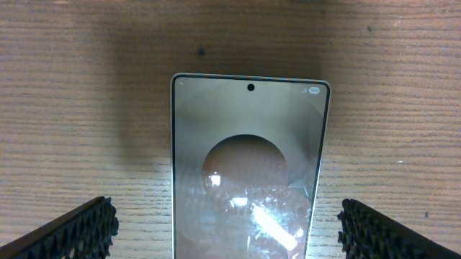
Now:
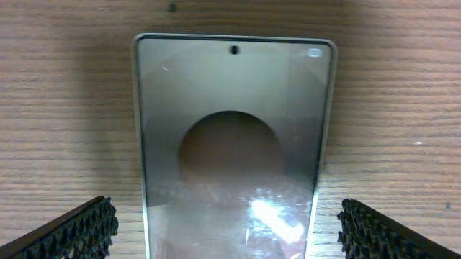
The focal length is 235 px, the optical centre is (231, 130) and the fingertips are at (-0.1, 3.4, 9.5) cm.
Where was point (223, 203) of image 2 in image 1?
[237, 209]
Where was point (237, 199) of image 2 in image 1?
[249, 206]
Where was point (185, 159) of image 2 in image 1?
[207, 172]
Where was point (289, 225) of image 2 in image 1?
[291, 229]
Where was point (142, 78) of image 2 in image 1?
[176, 108]
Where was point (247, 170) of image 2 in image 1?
[258, 182]
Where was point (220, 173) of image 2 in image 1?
[236, 184]
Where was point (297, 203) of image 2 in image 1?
[299, 210]
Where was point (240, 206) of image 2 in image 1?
[251, 212]
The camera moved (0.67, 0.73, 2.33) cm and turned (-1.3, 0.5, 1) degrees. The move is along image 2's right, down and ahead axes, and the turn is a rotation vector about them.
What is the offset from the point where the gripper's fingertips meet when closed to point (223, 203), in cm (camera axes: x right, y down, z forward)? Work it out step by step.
In image 1: (237, 209)
Lens distortion: small
With the camera's turn undone = (237, 209) rotated by (1.3, -0.5, -1) degrees = (236, 203)
Disparity in x = 236 − 223 = 13 px
Pixels from centre = 236 − 231 = 5 px
Depth = (focal length × move right − pixels from centre × move ahead) / disparity = (235 × 0.67 − 5 × 2.33) / 13 = (157.45 − 11.65) / 13 = 145.8 / 13 = 11.2 cm
Right of the camera = (x − centre x) × depth / focal length = (223 − 231) × 11.2 / 235 = -0.4 cm
Down from the camera = (y − centre y) × depth / focal length = (203 − 130) × 11.2 / 235 = 3.5 cm
From the fingertips = (right, down, depth) − fingertips = (-0.4, 3.5, 11.2) − (-0.1, 3.4, 9.5) = (-0.3, 0.1, 1.7) cm
If I closed now, would that point be between the fingertips? maybe
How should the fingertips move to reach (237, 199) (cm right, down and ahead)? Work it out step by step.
In image 1: (249, 206)
Lens distortion: small
With the camera's turn undone = (249, 206) rotated by (1.3, -0.5, -1) degrees = (248, 200)
Disparity in x = 248 − 237 = 11 px
Pixels from centre = 248 − 231 = 17 px
Depth = (focal length × move right − pixels from centre × move ahead) / disparity = (235 × 0.67 − 17 × 2.33) / 11 = (157.45 − 39.61) / 11 = 117.84 / 11 = 10.7 cm
Right of the camera = (x − centre x) × depth / focal length = (237 − 231) × 10.7 / 235 = 0.3 cm
Down from the camera = (y − centre y) × depth / focal length = (199 − 130) × 10.7 / 235 = 3.1 cm
From the fingertips = (right, down, depth) − fingertips = (0.3, 3.1, 10.7) − (-0.1, 3.4, 9.5) = (0.4, -0.3, 1.2) cm
If I closed now, would that point be between the fingertips? maybe
